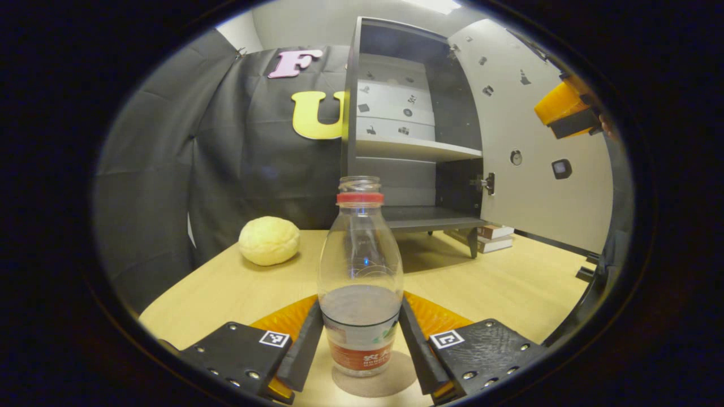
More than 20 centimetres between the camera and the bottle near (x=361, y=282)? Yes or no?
No.
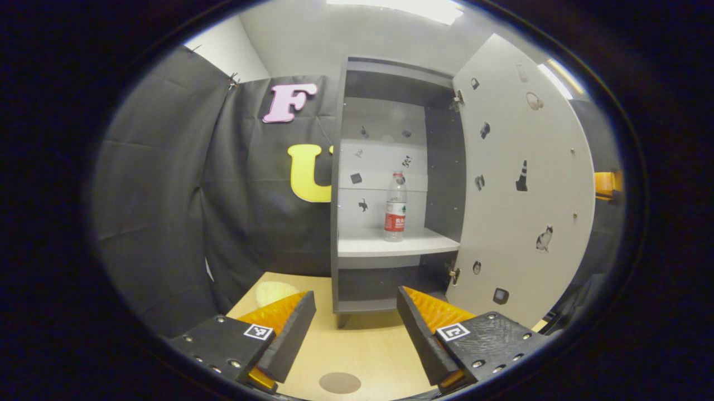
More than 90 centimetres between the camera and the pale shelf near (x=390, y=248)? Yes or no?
No.
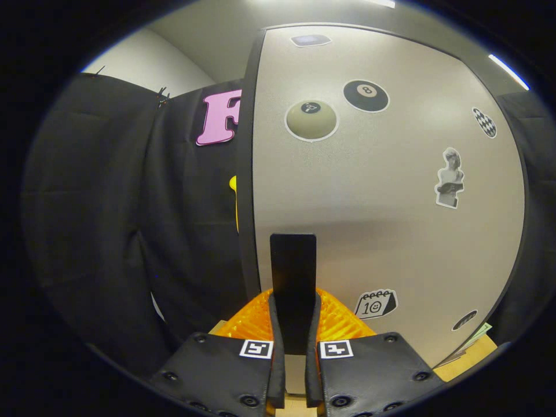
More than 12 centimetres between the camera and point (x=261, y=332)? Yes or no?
No.
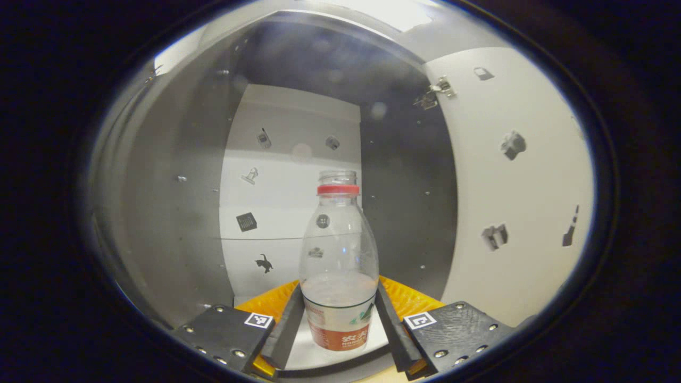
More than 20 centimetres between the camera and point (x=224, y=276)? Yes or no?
Yes.
